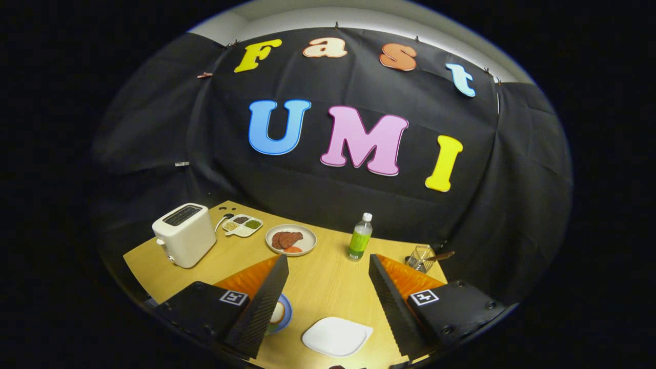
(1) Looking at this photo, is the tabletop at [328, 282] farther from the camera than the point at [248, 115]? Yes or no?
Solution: no
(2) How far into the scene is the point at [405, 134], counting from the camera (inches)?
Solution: 25.4 inches.
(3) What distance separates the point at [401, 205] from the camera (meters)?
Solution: Maybe 0.753 meters.
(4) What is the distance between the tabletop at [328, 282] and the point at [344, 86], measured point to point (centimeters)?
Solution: approx 87.0 centimeters
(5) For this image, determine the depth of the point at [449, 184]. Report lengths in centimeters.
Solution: Around 68.9 centimeters.
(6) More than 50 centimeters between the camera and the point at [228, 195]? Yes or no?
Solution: yes
